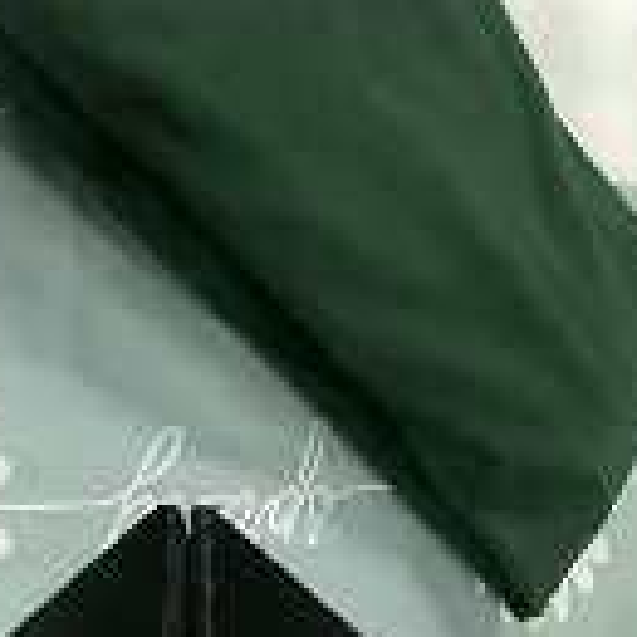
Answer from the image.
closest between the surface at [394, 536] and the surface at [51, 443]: The surface at [51, 443].
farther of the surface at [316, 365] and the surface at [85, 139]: The surface at [316, 365].
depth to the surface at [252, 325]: 38.5 centimeters.
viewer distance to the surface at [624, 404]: 46.8 centimeters.
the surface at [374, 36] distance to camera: 38.4 centimeters.
